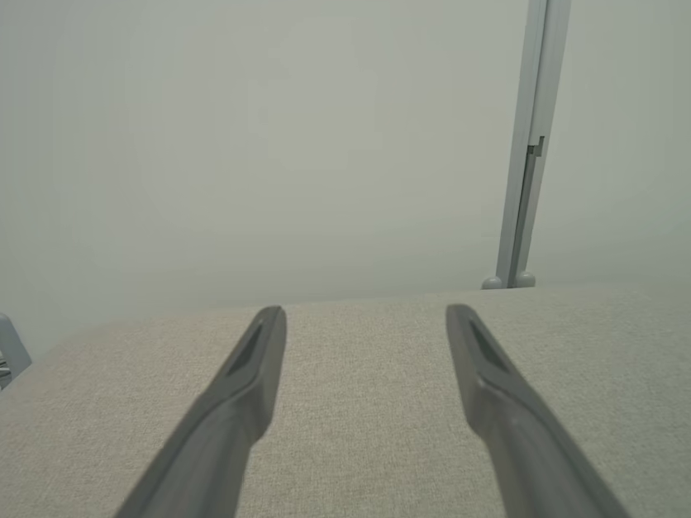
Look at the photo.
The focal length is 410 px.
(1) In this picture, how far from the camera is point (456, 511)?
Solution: That's 8.5 inches.
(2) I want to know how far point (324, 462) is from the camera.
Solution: Depth: 10.0 inches.
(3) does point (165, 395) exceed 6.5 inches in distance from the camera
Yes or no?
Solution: Yes.
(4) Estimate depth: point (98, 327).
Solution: Point (98, 327) sits about 18.8 inches away.
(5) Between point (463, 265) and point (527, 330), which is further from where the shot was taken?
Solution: Point (463, 265).
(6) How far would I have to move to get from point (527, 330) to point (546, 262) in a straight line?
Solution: It comes to 18.1 inches.
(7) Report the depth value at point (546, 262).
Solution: Its depth is about 30.4 inches.
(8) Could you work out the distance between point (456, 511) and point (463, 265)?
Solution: About 23.0 inches apart.
